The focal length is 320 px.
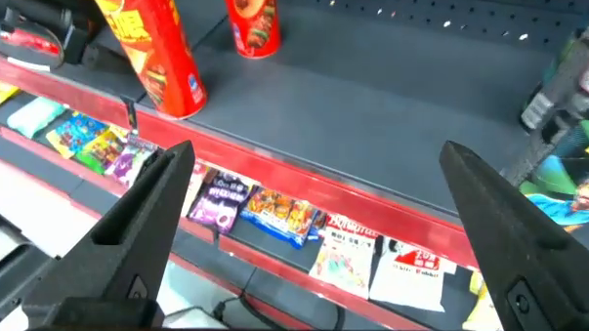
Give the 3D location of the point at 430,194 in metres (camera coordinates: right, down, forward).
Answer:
(0.128, 0.028, 0.303)

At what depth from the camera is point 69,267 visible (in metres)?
0.07

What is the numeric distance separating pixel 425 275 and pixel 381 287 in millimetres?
88

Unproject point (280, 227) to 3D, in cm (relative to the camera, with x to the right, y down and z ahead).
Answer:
(-3.1, 13.9, 70.9)

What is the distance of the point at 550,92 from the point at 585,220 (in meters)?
0.13

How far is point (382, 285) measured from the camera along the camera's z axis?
0.64 metres

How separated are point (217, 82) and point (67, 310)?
1.290ft

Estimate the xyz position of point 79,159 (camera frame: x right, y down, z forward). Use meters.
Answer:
(-0.599, -0.016, 0.875)

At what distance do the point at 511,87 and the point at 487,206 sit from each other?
367mm

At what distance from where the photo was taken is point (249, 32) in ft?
1.35

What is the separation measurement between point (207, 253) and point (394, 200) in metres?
0.96

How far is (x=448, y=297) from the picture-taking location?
63.0 centimetres

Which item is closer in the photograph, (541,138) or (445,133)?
(541,138)

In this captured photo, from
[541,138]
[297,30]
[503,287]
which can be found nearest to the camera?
[503,287]

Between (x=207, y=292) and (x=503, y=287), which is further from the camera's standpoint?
(x=207, y=292)

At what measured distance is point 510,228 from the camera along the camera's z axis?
0.08 m

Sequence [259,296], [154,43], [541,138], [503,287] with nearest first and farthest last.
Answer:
[503,287] < [541,138] < [154,43] < [259,296]

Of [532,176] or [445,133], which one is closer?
[532,176]

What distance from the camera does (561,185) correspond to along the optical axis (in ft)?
0.70

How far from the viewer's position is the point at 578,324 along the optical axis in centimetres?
6.4

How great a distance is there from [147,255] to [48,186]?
59.04 inches

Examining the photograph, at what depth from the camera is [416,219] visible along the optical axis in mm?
294

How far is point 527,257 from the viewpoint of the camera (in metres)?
0.08
